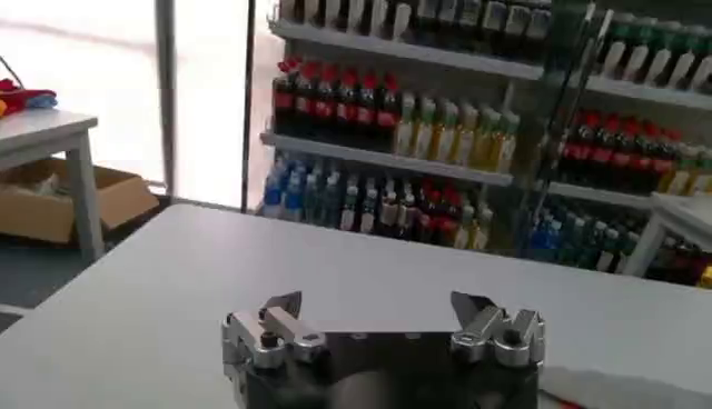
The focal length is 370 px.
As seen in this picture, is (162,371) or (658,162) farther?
(658,162)

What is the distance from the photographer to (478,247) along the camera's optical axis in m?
1.390

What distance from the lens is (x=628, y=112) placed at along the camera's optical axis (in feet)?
5.002

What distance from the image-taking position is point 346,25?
119.2 cm

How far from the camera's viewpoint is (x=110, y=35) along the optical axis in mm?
1799

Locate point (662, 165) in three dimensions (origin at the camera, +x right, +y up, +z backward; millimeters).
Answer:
(1064, 154, -1268)

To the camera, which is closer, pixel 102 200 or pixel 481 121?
pixel 481 121

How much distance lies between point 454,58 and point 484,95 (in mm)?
450

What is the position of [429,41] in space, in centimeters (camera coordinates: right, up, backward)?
(23.9, 55.1, -120.2)

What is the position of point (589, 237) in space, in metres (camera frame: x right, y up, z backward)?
(0.881, -0.107, -1.386)

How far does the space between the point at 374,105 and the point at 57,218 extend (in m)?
1.478

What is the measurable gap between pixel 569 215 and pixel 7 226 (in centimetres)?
237.5

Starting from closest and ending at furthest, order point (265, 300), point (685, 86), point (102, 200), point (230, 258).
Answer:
1. point (265, 300)
2. point (230, 258)
3. point (685, 86)
4. point (102, 200)

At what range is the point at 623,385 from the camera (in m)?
0.365

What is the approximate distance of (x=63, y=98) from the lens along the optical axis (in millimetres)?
1938

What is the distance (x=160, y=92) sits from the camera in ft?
6.062

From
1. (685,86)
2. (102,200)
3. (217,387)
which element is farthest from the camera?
(102,200)

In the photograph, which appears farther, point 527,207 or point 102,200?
point 102,200

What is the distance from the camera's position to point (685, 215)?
101.2 centimetres

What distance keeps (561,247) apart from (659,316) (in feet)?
3.268

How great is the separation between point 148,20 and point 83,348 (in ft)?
6.398

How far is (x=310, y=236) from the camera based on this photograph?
533mm

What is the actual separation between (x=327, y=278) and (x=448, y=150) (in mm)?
956
